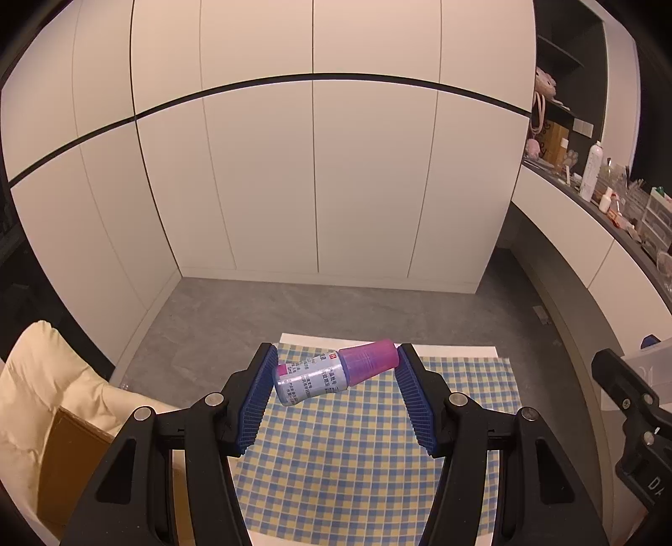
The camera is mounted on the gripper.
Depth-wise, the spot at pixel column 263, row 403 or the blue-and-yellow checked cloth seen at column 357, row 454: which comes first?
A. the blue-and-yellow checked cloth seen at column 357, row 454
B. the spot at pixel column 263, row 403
B
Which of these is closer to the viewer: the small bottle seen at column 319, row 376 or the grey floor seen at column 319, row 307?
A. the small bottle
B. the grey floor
A
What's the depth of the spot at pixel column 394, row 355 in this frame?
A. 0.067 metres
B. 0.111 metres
B
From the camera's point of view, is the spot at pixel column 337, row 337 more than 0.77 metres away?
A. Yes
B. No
A
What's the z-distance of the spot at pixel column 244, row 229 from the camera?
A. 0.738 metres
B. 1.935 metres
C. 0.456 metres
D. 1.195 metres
D
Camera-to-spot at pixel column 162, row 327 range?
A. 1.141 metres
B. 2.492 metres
A
